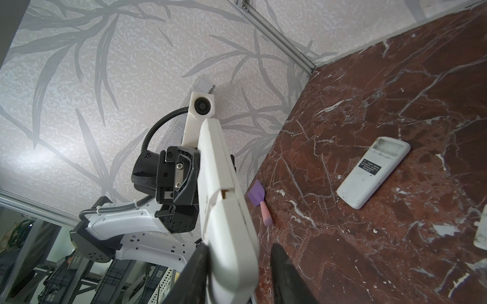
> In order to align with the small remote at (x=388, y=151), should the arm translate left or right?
Right
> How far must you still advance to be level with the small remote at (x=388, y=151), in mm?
~207 mm
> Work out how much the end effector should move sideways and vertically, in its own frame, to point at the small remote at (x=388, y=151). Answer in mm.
Right 270 mm, down 46 mm
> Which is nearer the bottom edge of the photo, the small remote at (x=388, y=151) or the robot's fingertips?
The robot's fingertips
